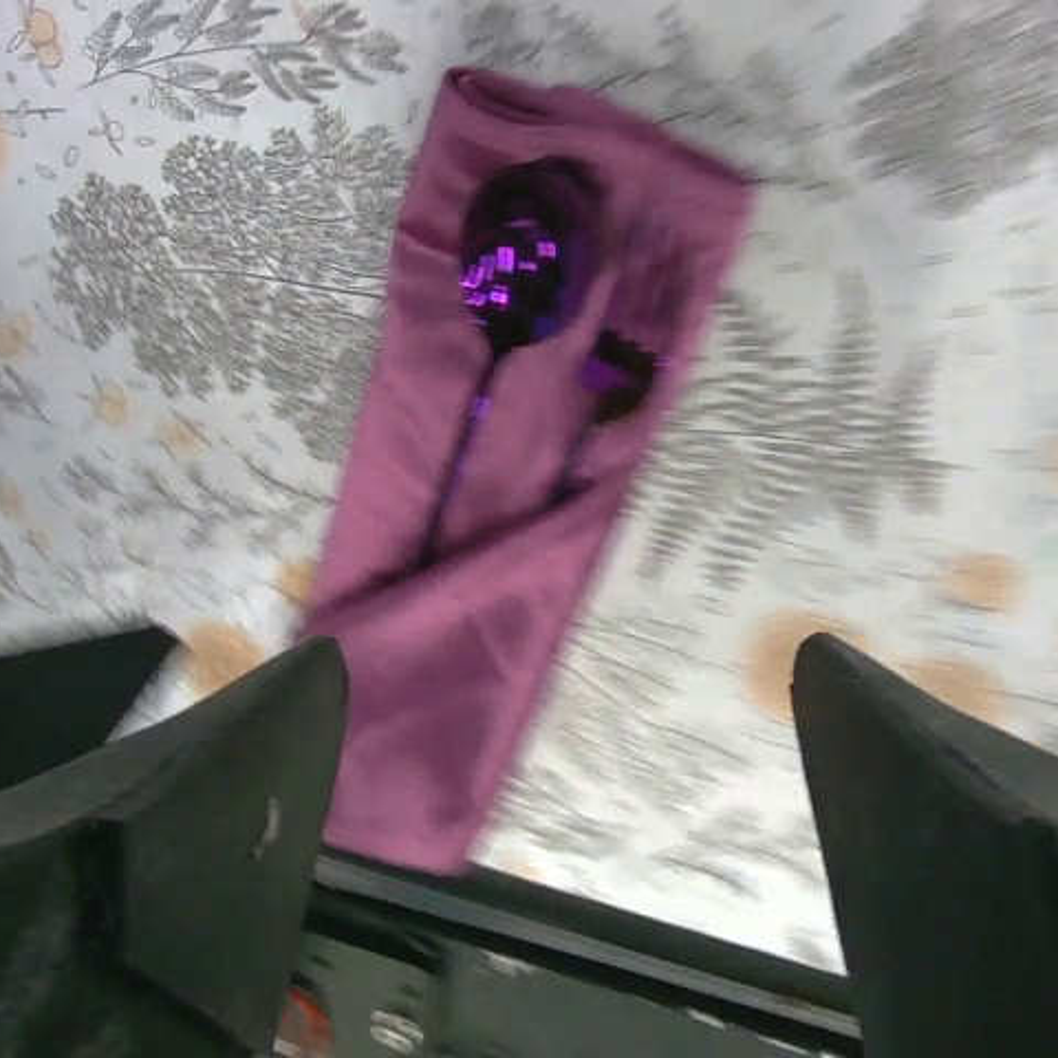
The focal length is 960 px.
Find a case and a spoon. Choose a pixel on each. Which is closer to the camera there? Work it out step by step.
Case: at (479, 574), depth ≈ 29.5 cm
Spoon: at (519, 239), depth ≈ 23.8 cm
Compare the depths: 23.8 < 29.5
Answer: spoon
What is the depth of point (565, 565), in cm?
29.0
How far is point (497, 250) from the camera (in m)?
0.238
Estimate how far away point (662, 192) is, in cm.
24.5
